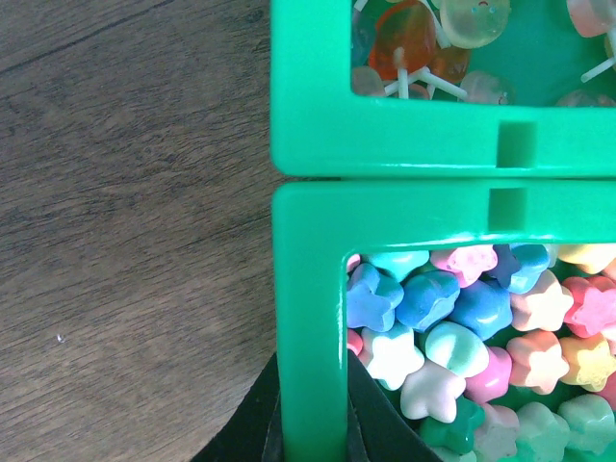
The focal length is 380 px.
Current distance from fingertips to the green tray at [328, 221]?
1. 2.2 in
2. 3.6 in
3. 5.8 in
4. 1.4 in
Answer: 1
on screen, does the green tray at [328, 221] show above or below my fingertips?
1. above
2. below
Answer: 1
